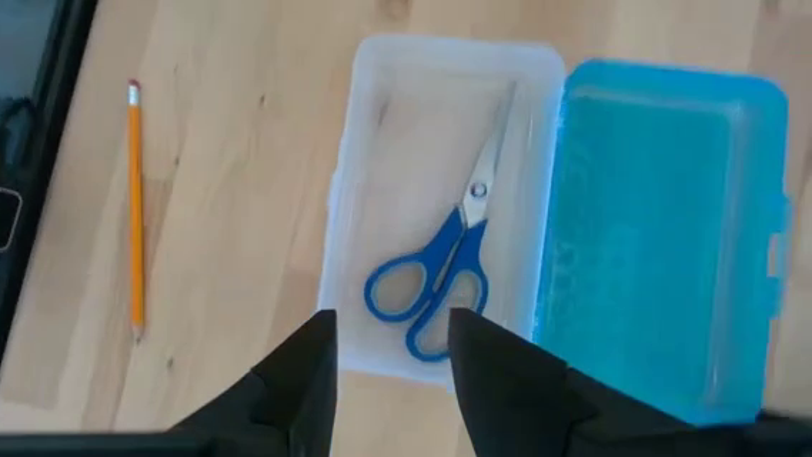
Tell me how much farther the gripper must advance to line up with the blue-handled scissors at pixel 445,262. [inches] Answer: about 8 inches
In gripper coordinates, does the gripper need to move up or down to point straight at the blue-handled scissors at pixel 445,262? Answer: down
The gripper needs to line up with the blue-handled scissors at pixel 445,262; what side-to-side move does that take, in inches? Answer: right by 2 inches
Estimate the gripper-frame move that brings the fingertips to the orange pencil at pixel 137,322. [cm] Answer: left by 16 centimetres / down by 10 centimetres / forward by 20 centimetres
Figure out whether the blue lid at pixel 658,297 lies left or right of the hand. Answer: right
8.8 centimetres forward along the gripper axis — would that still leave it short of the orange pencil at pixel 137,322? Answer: yep
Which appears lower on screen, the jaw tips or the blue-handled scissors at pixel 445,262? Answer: the jaw tips
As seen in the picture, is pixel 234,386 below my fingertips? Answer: yep
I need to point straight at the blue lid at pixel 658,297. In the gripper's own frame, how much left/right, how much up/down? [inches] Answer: right by 7 inches / down by 3 inches
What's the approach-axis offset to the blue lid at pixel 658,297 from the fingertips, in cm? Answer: about 17 centimetres
